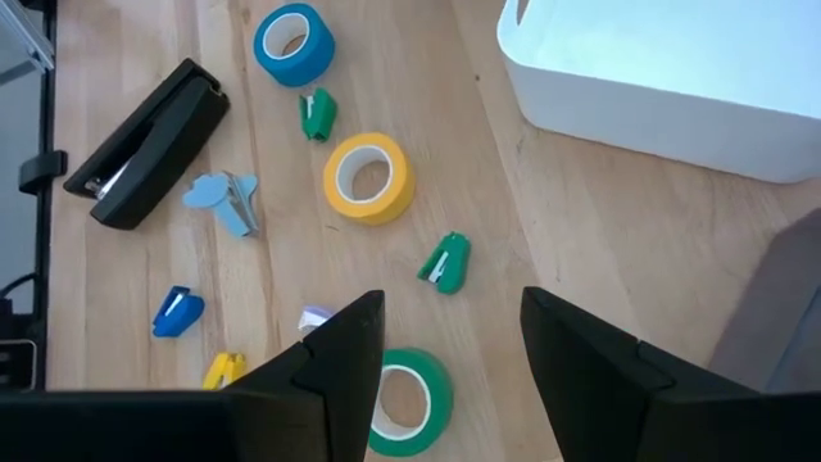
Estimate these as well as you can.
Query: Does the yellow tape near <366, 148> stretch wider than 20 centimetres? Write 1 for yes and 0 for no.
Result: 0
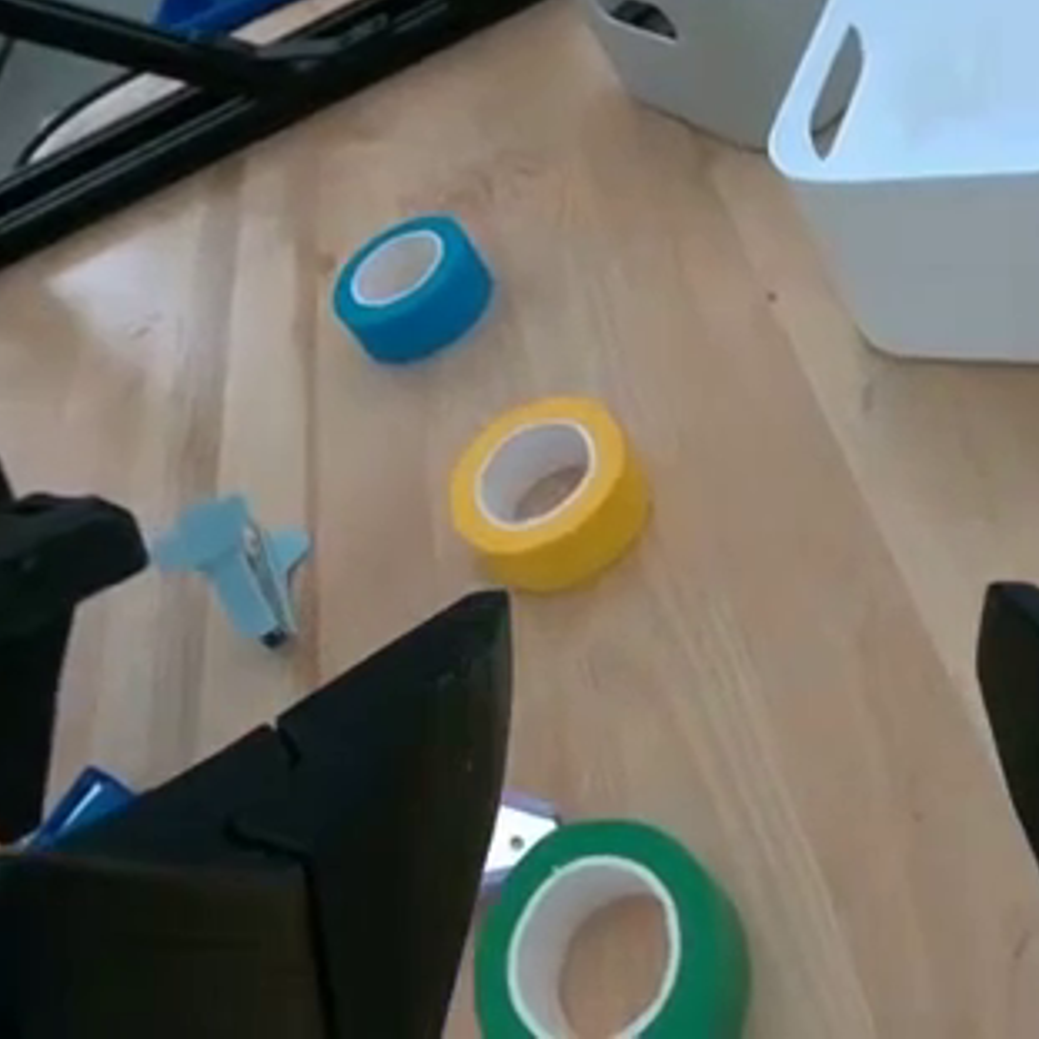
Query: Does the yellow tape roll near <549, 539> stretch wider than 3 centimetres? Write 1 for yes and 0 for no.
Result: 1
